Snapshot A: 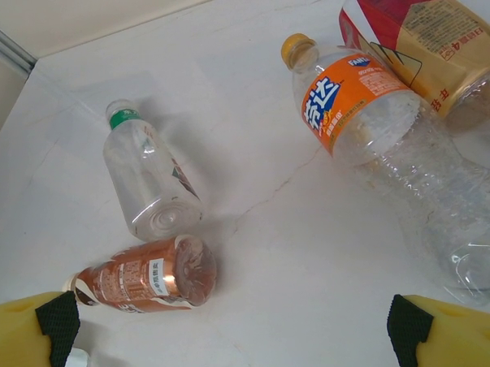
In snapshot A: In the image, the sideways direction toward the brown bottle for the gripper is left.
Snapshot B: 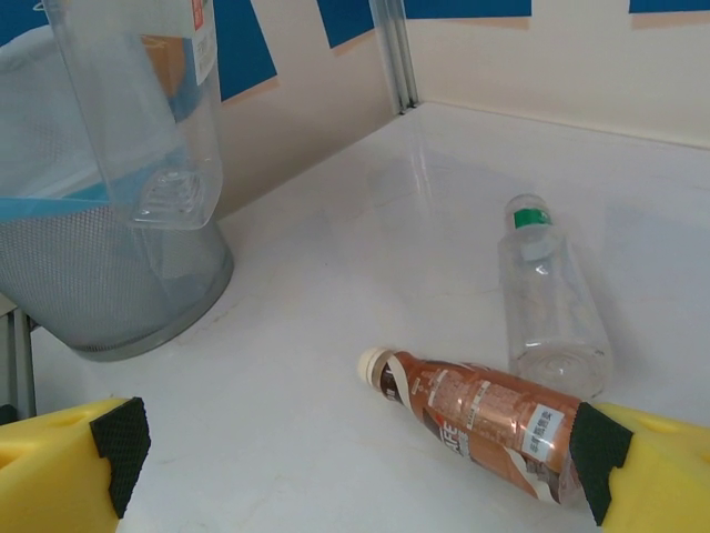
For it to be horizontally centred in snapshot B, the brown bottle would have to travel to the left.
